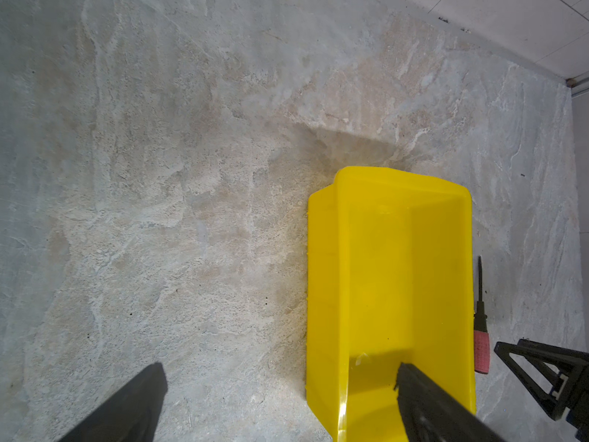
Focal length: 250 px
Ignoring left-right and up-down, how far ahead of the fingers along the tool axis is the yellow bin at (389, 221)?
Approximately 23.5 cm.

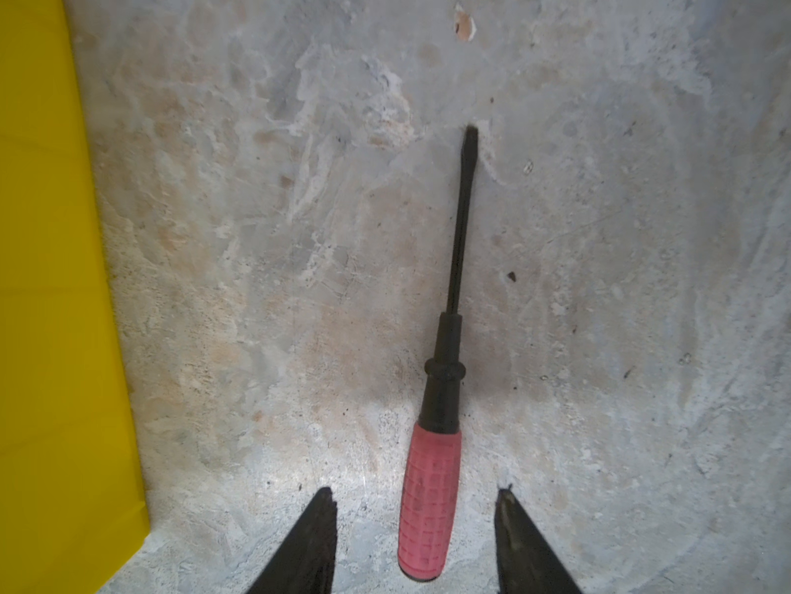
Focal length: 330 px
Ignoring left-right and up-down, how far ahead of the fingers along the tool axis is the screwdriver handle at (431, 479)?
Approximately 2.8 cm.

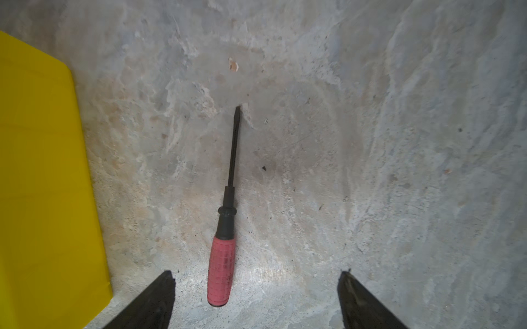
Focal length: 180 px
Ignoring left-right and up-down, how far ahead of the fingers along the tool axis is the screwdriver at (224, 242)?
Approximately 5.6 cm.

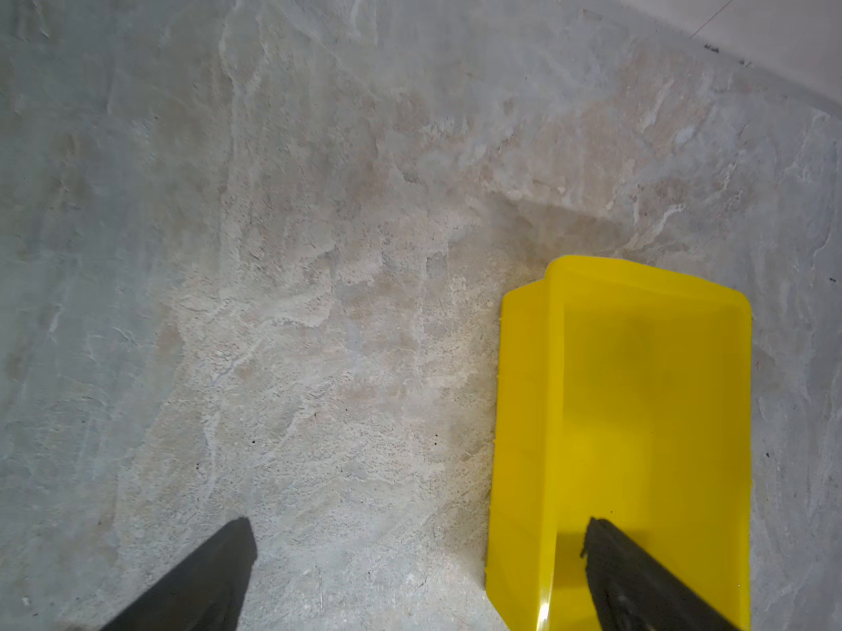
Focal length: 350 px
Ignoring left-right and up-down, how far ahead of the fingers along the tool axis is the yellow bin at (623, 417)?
Approximately 18.6 cm.

